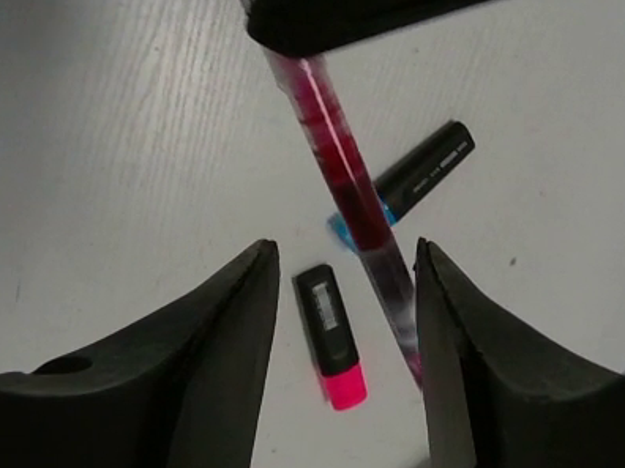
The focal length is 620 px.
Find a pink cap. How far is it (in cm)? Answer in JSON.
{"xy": [344, 390], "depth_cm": 40.6}
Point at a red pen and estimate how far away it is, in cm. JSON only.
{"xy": [341, 153], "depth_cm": 13.1}
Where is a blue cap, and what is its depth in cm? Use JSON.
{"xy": [419, 169], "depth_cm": 38.2}
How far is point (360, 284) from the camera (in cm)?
40.5
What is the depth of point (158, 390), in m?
0.067
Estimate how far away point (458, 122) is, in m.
0.393
